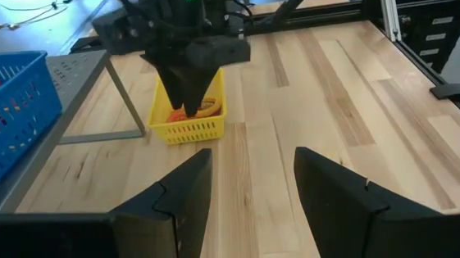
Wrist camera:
In the left-right direction, the yellow basket @ <193, 130> is displaced from the claw by 7 cm left.
Along where the gripper points, the separation between its tips and the blue basket @ <14, 110> is 9 cm.
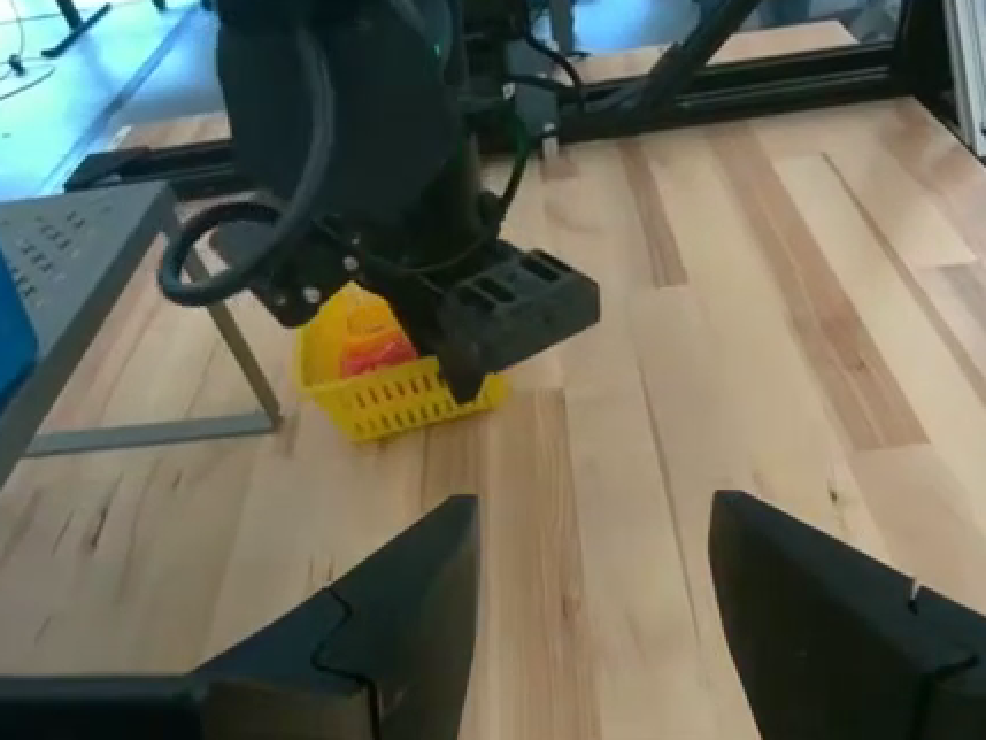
In the left-right direction, the yellow basket @ <380, 403> is displaced from the claw by 9 cm left.
Along where the gripper points, the separation between its tips and the yellow basket @ <380, 403> is 27 cm.
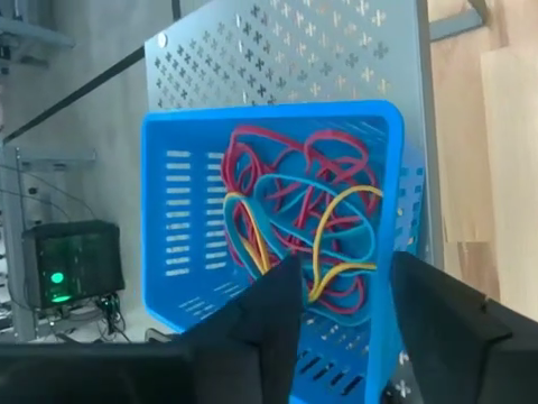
In the left-right direction, the blue basket @ <194, 278> is displaced from the claw by 8 cm left.
Along where the gripper points, the separation between its tips and the blue basket @ <194, 278> is 9 cm.
